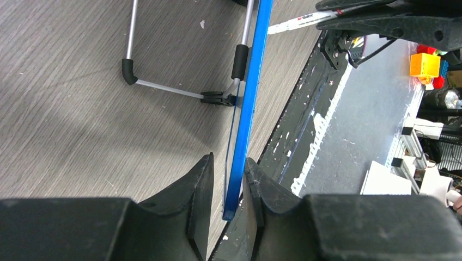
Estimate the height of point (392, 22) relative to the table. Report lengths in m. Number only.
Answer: 0.192
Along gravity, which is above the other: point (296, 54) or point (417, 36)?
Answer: point (417, 36)
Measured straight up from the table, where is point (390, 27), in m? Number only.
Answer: 0.190
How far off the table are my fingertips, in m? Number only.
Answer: 0.151
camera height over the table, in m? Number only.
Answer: 0.270
